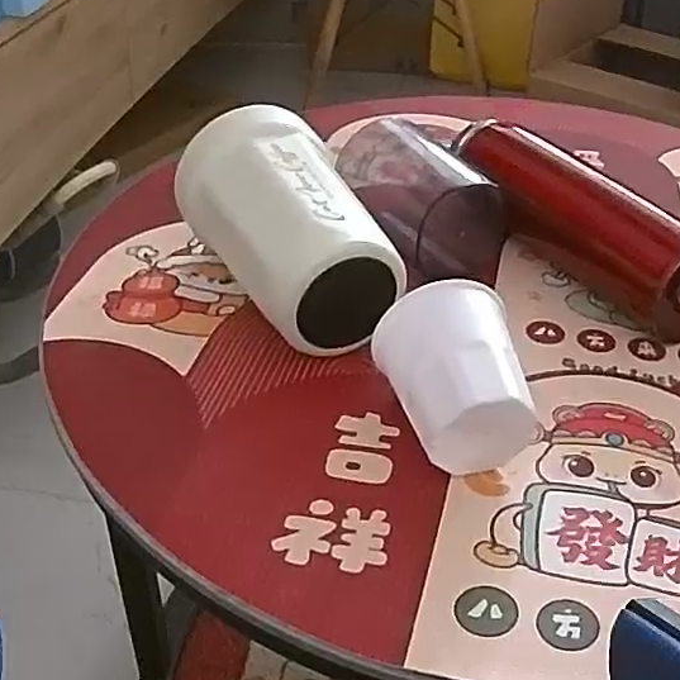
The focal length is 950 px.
[request] Sharing only one half of the picture, left or right, which half would mostly leave out the red metal tumbler at (595,228)?
[reply] left
[request] Hauling the cream tumbler at (285,228) over to the red metal tumbler at (595,228), which side of the cream tumbler at (285,228) is the leading side, right or left?
[reply] right
